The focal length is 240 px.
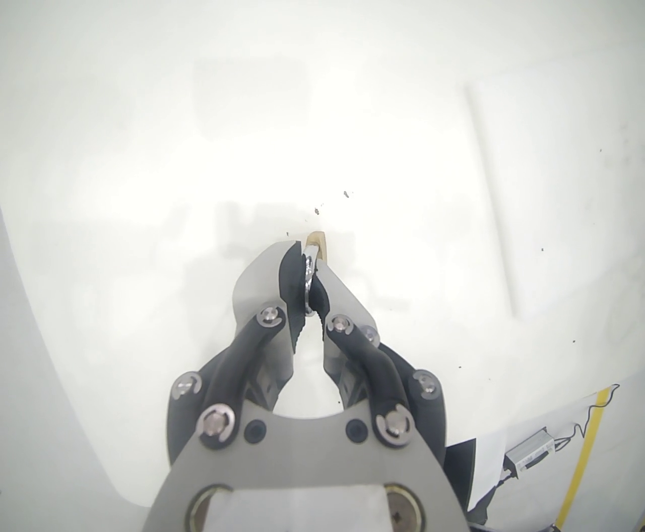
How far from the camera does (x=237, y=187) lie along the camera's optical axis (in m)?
0.15

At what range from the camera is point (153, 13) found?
0.12 meters

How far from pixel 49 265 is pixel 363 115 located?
22.3 cm

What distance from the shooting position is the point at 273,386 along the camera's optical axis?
0.09 meters

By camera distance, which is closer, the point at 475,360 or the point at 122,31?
the point at 122,31

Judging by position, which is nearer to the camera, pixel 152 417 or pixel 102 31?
pixel 102 31

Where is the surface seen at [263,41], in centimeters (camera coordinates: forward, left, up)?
(13.5, 2.9, 13.2)

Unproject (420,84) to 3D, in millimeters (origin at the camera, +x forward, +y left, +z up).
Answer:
(153, -71, 120)

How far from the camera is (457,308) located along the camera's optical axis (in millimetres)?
196

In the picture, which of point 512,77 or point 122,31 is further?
point 512,77

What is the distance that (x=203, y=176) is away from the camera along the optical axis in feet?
0.48

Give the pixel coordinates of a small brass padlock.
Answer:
(319, 243)

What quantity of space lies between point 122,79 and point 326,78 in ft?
0.39

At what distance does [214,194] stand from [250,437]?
134mm

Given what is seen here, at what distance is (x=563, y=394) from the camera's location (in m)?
0.25

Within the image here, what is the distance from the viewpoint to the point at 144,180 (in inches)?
5.58

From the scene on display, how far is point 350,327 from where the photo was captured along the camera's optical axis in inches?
3.55

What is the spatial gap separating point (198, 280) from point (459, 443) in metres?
0.30
